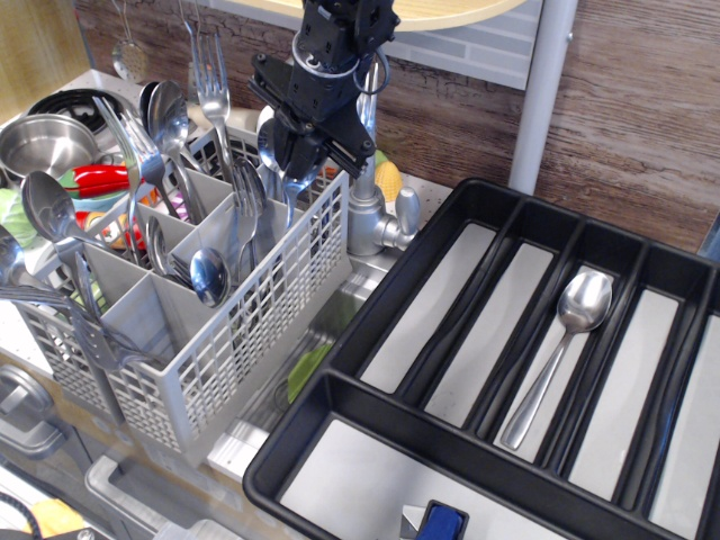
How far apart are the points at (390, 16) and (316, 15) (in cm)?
4.2
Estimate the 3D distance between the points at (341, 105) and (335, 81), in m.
0.035
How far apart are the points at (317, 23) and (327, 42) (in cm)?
1.1
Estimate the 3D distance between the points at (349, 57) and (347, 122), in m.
0.048
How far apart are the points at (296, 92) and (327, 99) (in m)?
0.024
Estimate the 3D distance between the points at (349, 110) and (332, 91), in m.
0.032
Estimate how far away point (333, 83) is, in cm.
40.6
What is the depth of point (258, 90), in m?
0.461
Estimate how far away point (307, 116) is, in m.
0.432
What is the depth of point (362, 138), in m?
0.433
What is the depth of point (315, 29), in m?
0.381
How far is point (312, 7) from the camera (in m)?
0.373
